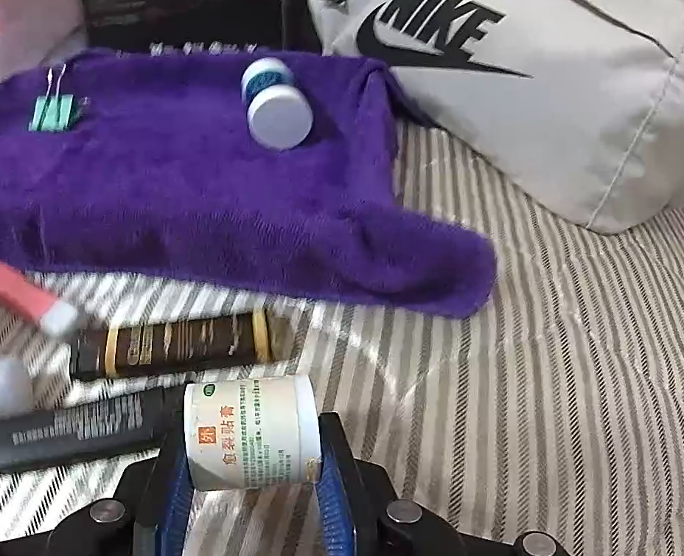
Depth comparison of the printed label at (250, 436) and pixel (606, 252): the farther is pixel (606, 252).
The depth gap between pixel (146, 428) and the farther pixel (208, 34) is 24.2 cm.
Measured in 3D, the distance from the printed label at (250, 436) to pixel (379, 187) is 11.7 cm.
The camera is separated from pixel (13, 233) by 16.4 cm.
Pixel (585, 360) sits 17.4 cm from the camera.
